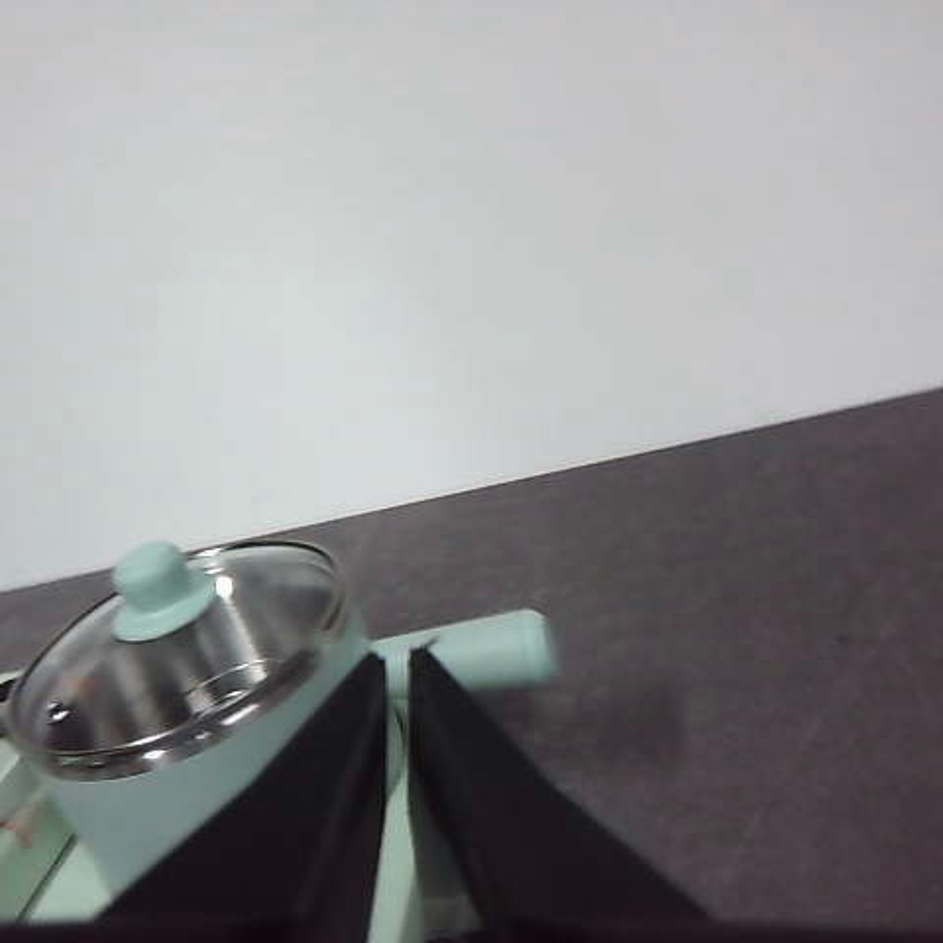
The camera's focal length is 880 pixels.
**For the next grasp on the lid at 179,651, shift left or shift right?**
left

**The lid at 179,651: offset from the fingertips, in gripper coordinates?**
93 millimetres left, 142 millimetres down, 228 millimetres forward

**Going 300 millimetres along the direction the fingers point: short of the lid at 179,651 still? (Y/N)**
N

